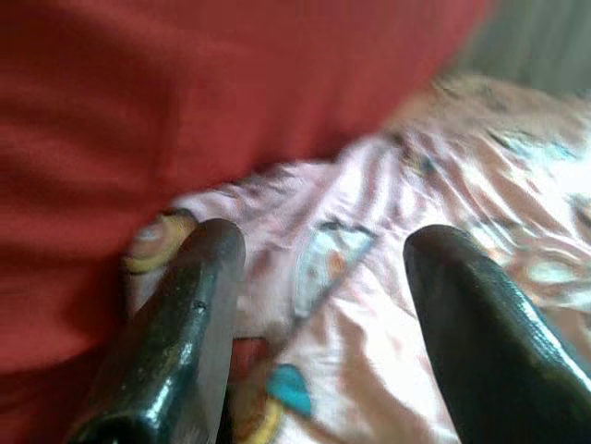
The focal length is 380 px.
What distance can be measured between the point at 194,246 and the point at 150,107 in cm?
17.3

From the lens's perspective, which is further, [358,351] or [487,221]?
[487,221]

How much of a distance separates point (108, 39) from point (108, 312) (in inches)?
10.28

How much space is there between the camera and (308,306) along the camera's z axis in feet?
1.248

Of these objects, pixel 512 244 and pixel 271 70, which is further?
pixel 512 244

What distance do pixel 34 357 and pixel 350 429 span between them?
0.268 meters

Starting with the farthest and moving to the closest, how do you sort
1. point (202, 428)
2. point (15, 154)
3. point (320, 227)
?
point (320, 227) > point (15, 154) > point (202, 428)

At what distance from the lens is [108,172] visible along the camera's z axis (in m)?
0.244

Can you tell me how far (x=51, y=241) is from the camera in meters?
0.246

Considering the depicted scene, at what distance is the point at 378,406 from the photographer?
1.083 ft

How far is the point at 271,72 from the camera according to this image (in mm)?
309

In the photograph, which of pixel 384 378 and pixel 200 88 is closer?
pixel 200 88

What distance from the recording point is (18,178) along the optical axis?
7.61 inches

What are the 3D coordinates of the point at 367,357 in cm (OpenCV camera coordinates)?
(7.1, 13.1, 35.5)

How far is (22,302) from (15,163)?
0.130 metres

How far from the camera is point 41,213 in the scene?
22.2cm

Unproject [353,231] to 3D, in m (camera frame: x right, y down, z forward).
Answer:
(0.073, 0.013, 0.455)

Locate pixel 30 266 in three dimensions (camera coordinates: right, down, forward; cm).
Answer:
(-17.5, 3.1, 24.8)

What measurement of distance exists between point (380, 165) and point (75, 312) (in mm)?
479

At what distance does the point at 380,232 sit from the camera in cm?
48.4

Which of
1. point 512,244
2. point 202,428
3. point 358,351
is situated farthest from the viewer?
point 512,244

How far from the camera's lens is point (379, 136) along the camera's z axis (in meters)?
0.727

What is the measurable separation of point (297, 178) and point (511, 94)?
3.195 ft
